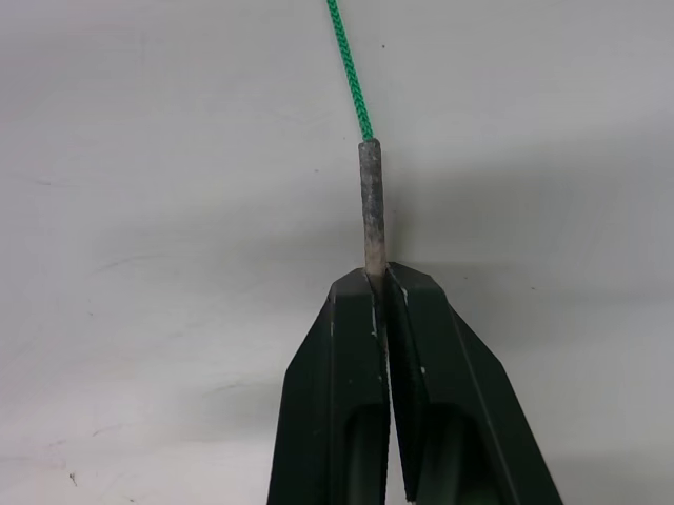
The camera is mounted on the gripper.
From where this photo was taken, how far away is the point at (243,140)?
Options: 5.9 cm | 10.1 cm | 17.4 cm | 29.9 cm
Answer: 10.1 cm
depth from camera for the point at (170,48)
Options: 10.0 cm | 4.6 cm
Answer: 10.0 cm
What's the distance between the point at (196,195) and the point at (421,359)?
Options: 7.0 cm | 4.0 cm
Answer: 7.0 cm
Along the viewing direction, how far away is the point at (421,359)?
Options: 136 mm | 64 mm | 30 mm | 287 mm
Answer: 64 mm
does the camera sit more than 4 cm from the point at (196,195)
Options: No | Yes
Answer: Yes
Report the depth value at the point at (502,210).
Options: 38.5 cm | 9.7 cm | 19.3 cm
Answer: 9.7 cm
